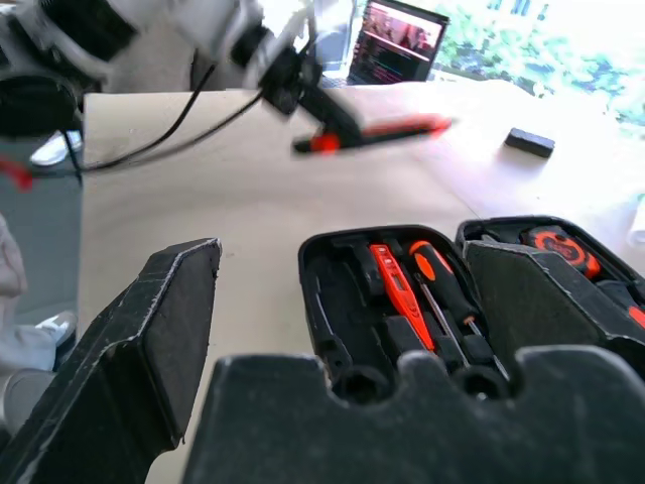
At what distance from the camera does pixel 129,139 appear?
45.2cm
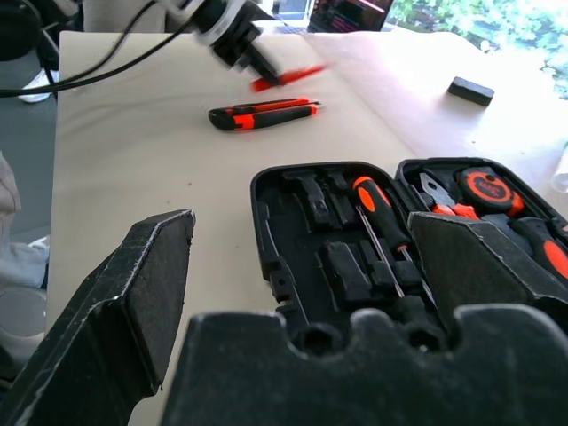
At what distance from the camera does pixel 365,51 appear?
61.6cm
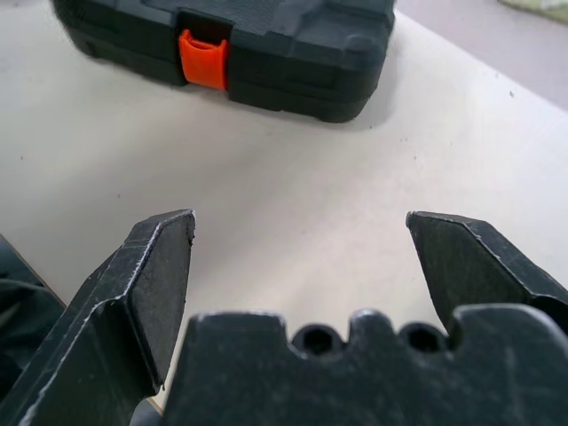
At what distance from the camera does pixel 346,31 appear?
22.9cm
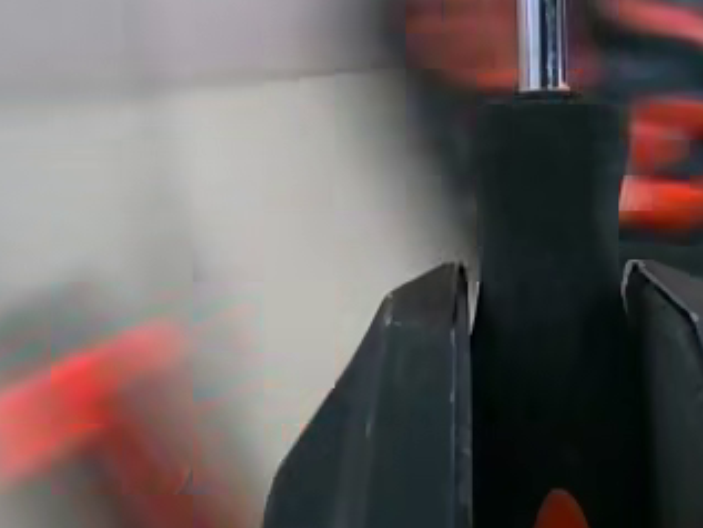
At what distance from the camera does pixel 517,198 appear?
8.9cm
